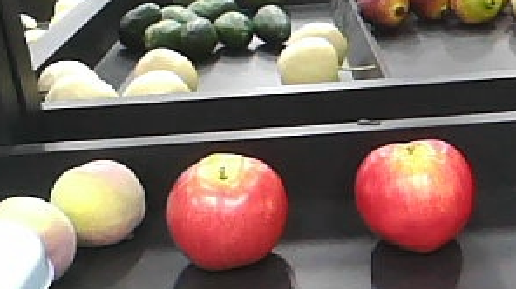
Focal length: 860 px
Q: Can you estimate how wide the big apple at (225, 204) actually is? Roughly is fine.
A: 10 centimetres.
